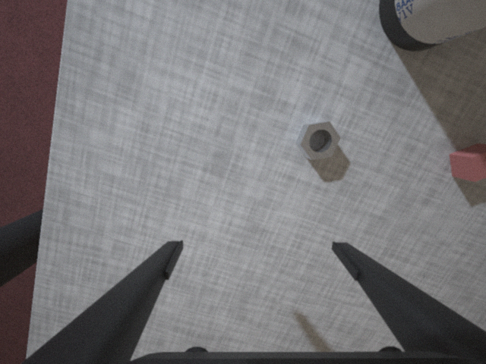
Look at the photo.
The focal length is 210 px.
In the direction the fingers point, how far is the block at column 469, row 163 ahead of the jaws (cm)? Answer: 5.8 centimeters
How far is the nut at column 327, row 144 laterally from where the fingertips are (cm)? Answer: 5.7 centimeters to the right
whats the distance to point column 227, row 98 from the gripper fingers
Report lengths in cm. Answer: 10.8 centimeters
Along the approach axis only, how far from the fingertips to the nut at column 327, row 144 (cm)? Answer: 6.4 centimeters
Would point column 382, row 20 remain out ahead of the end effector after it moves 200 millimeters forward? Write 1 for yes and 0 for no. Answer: 0
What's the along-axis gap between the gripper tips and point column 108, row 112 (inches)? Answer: 2.8 inches
